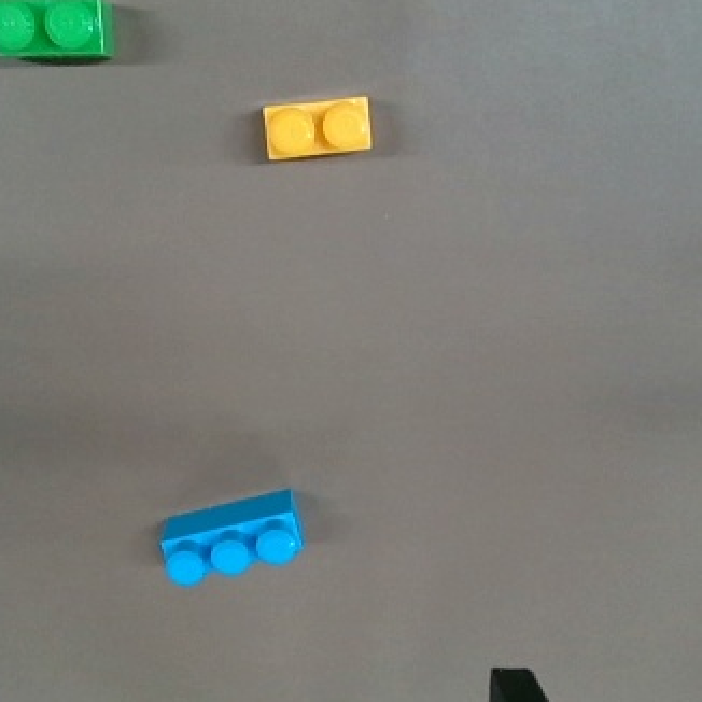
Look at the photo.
Once the photo is flipped top to bottom, which side of the frame holds the blue brick located at (231, 541), right or left? Answer: left
Which half of the picture would contain the blue brick located at (231, 541), right or left, after a flip that keeps the left and right edges where they are? Answer: left
